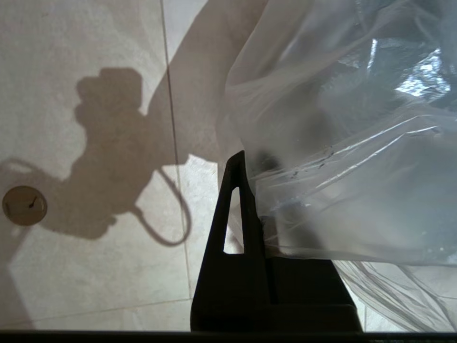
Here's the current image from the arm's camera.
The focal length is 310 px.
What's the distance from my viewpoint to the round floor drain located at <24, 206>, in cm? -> 44.5
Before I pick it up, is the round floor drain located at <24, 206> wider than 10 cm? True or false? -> false
